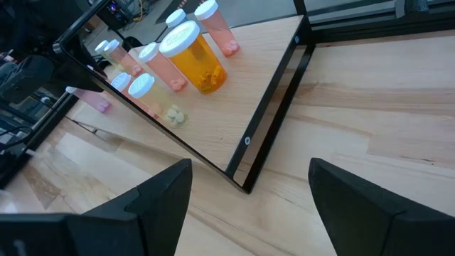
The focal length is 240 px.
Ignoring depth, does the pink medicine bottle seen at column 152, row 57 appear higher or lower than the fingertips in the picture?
higher
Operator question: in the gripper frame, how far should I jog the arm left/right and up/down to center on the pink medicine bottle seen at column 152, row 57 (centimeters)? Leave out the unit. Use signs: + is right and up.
[-8.5, 3.9]
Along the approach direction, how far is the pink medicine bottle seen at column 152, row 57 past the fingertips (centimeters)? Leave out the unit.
14.9
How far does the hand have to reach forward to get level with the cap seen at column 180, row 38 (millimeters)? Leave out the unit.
115
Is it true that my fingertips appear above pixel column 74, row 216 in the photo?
yes
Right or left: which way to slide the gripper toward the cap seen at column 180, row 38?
left
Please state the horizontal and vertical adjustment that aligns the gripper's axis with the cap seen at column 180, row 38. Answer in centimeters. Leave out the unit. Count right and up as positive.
[-4.9, 5.7]
